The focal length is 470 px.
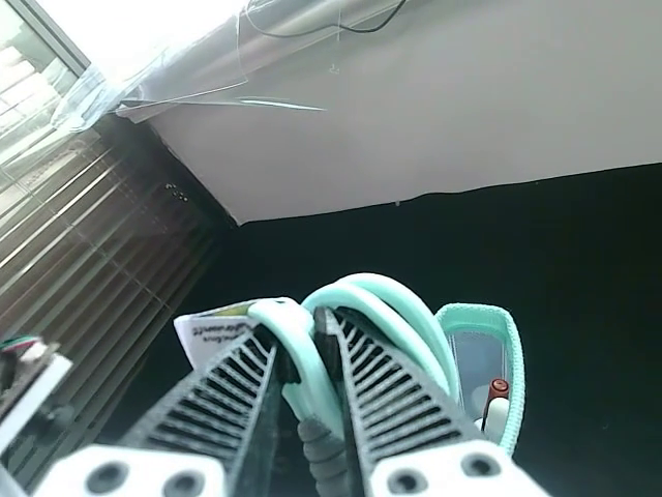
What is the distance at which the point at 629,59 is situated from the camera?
35.5 cm

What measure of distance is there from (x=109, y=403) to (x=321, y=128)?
1.455ft

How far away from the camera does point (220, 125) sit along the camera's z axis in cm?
55.5

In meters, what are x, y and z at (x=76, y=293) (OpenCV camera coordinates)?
(-0.301, 0.063, 0.568)

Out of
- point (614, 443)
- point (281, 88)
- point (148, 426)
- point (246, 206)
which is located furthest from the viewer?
point (246, 206)

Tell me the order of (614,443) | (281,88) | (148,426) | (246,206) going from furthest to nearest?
(246,206), (281,88), (614,443), (148,426)

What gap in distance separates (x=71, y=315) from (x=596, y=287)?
1.849ft

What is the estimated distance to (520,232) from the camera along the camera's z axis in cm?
48.1

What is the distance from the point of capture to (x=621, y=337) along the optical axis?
378mm

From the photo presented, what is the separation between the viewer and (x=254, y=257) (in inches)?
27.24

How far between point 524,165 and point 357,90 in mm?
182

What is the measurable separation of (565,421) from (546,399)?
22mm

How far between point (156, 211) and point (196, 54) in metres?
0.27

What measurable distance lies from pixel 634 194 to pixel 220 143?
1.468 feet

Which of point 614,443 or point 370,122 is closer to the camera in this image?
point 614,443

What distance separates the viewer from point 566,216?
0.46 m

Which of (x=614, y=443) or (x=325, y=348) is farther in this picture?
(x=614, y=443)

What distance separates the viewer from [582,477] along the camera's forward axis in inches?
13.18

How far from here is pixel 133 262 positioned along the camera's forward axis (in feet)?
2.06

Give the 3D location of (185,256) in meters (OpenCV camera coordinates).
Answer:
(-0.207, 0.022, 0.695)

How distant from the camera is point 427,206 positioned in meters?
0.57

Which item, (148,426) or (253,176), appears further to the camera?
(253,176)

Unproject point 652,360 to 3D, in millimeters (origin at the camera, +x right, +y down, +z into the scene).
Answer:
(248, 91, 357)
